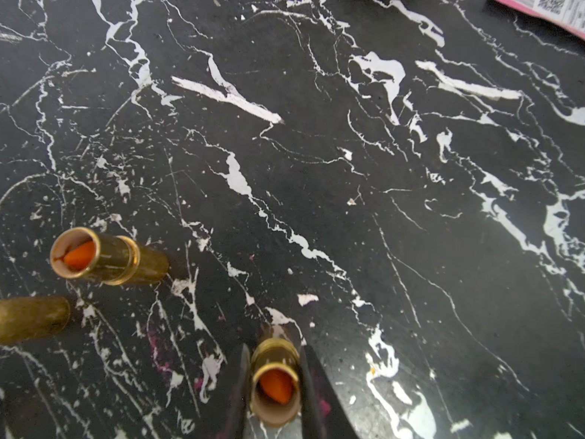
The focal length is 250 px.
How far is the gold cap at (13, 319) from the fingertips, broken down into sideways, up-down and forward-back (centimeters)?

11.3 centimetres to the left, then 0.3 centimetres up, then 1.5 centimetres forward

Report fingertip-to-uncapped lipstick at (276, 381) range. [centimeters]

1.3 centimetres

